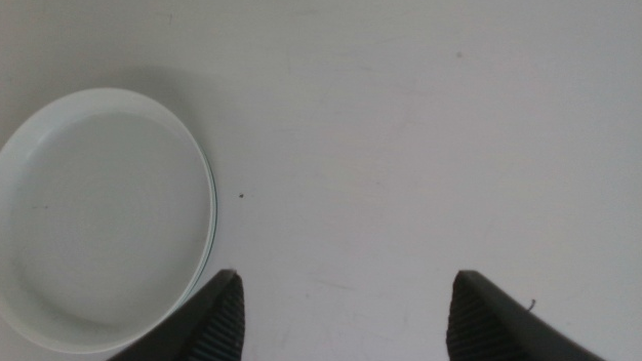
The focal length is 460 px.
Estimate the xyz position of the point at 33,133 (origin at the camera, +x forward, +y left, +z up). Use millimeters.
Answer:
(371, 228, 37)

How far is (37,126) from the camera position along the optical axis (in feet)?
1.216

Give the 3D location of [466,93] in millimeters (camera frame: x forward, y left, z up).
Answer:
(340, -106, 63)

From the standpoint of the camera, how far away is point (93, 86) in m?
0.397

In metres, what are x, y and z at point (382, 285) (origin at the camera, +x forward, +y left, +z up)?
(0.326, -0.043, -0.074)

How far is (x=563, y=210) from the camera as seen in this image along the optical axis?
314mm

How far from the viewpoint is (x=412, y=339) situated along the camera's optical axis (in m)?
0.318

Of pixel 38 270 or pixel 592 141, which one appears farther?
pixel 38 270

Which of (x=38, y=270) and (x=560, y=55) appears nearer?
(x=560, y=55)

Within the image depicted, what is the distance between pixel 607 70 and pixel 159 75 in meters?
0.340

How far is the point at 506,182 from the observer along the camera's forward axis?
1.057 feet

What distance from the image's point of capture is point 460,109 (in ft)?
1.108

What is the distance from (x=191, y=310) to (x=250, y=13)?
1.089 feet

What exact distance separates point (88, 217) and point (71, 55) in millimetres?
145

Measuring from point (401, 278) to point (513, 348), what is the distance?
24.5 cm

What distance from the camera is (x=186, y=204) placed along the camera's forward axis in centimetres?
35.7

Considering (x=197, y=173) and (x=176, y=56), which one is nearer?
(x=197, y=173)

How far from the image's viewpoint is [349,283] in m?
0.330

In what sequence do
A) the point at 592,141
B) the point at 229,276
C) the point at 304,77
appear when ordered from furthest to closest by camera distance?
the point at 304,77 → the point at 592,141 → the point at 229,276

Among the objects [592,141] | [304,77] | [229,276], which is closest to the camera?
[229,276]

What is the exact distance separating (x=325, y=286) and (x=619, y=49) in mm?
268

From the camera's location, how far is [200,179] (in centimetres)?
35.7

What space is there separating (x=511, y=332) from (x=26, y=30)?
475mm
